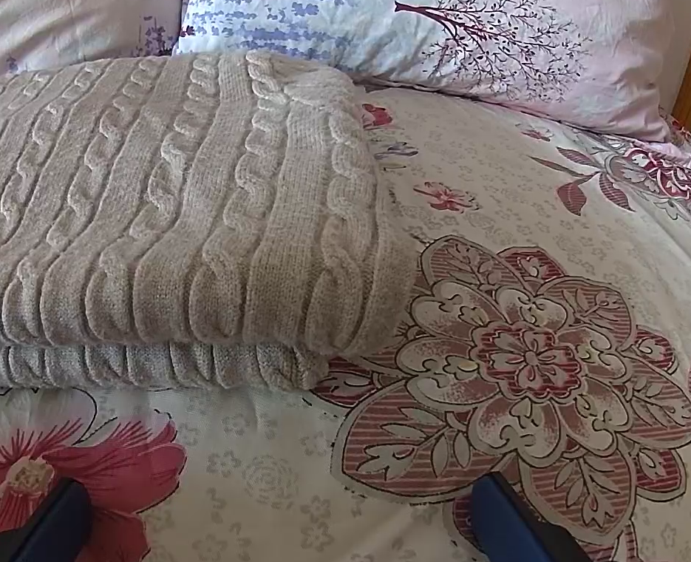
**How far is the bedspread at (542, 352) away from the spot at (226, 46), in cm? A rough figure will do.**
28 cm.

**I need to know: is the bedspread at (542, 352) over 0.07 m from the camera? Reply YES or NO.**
YES.

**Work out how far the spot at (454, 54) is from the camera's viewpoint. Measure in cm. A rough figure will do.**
29 cm.

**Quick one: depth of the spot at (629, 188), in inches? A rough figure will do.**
11 in.

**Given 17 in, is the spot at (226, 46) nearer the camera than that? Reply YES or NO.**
YES.

